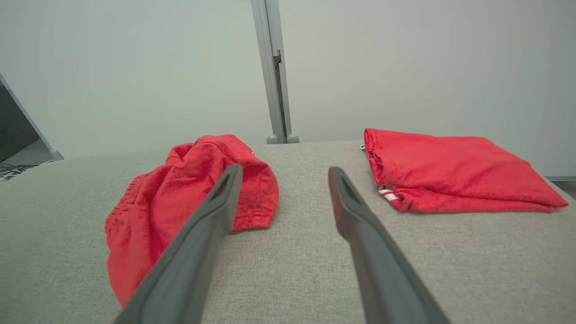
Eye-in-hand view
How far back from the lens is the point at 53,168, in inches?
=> 18.9 inches.
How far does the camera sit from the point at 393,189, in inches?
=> 10.5 inches.
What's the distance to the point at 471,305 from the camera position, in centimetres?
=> 16.9 centimetres.
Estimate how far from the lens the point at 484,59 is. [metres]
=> 0.527 metres.
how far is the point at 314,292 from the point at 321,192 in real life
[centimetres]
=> 12.7 centimetres.
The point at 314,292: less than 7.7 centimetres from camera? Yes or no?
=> No.
